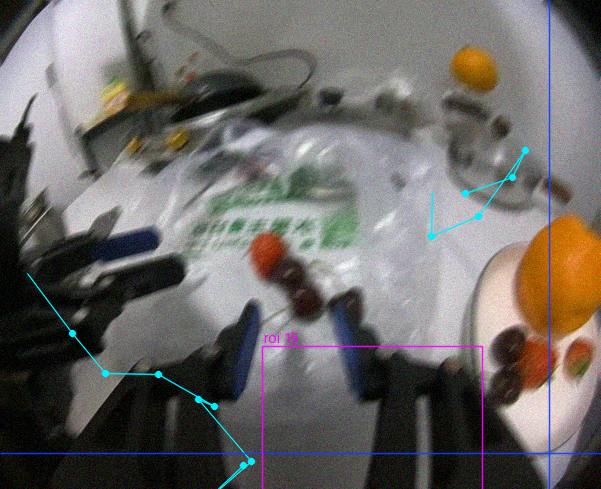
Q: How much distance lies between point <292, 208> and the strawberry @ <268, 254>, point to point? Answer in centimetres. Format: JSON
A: {"result_cm": 9.5}
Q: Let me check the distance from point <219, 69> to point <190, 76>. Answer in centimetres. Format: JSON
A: {"result_cm": 11.2}
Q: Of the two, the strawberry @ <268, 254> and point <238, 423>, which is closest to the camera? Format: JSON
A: {"result": "point <238, 423>"}
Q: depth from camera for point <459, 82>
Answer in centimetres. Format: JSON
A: {"result_cm": 26.9}
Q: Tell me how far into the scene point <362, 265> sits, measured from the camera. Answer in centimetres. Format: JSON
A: {"result_cm": 19.4}
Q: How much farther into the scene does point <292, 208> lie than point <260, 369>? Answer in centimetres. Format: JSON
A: {"result_cm": 12.0}
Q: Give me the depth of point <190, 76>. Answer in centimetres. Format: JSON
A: {"result_cm": 58.5}
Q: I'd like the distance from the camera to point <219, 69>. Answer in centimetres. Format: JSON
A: {"result_cm": 62.2}
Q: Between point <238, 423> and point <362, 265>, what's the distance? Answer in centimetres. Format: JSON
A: {"result_cm": 15.9}
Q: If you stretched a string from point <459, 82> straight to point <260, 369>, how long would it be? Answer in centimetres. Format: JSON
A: {"result_cm": 52.8}
